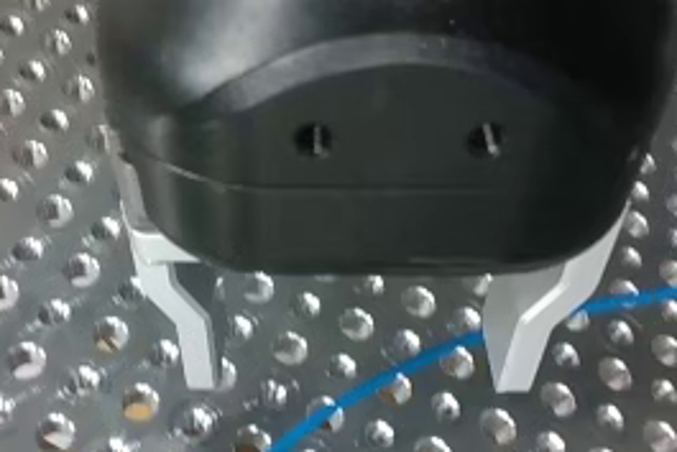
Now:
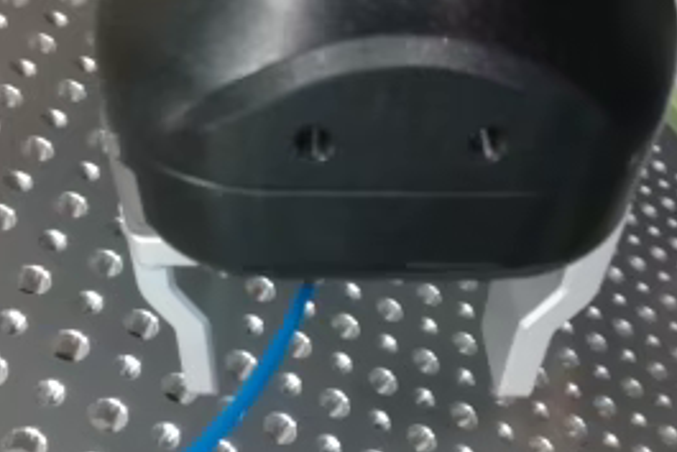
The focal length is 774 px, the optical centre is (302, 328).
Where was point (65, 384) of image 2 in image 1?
out of view
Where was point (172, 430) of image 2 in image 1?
out of view
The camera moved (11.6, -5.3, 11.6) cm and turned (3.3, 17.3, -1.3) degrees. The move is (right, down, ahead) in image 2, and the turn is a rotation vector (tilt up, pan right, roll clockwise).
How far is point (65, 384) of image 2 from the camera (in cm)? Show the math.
In image 1: out of view, so can't triangulate
Depth by eye: about 18.2 cm
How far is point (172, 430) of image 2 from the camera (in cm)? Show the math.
In image 1: out of view, so can't triangulate
Depth by eye: about 18.8 cm
